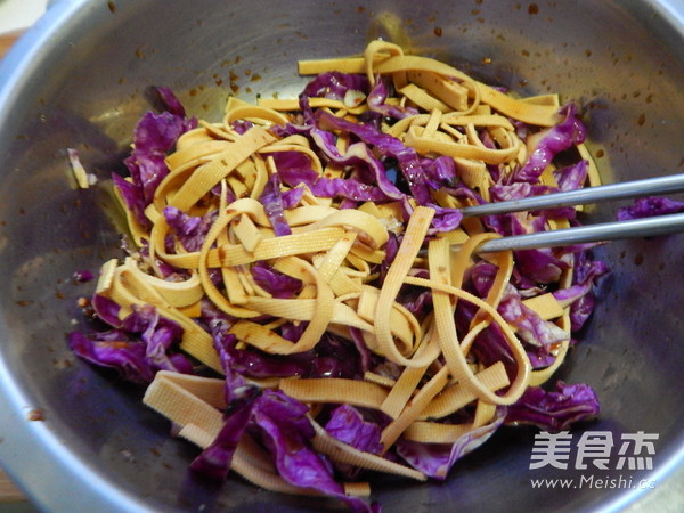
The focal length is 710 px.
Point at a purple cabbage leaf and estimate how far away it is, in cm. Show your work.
Pixel: (554, 407)
Edges: (506, 414), (597, 401)
Span in pixels = sqrt((597 - 506)^2 + (414 - 401)^2) = 92 px
True span ≈ 3.3 cm
Depth = focal length * true span / span in pixels = 710 * 3.3 / 92 = 25.5 cm
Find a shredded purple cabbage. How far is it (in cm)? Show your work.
Pixel: (152, 153)
Edges: (130, 210), (173, 95)
Span in pixels = sqrt((173 - 130)^2 + (210 - 95)^2) = 123 px
True span ≈ 4.9 cm
Depth = focal length * true span / span in pixels = 710 * 4.9 / 123 = 28.3 cm
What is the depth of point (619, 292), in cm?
27.4
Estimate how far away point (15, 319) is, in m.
0.231
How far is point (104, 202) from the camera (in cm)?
27.9
